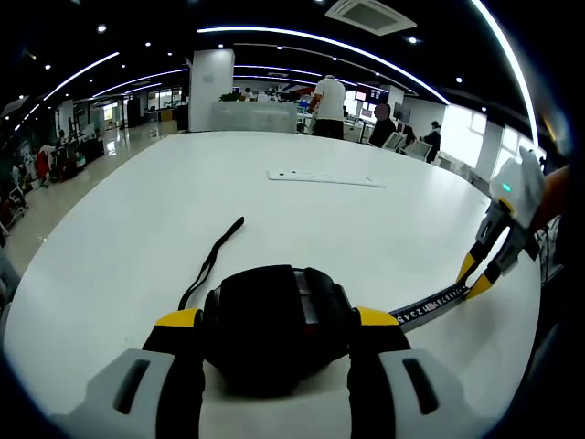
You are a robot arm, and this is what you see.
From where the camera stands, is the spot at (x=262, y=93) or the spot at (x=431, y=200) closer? spot at (x=431, y=200)
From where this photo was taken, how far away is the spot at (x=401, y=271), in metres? 0.207
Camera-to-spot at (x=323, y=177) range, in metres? 0.416
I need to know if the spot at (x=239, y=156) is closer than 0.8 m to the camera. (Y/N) Y
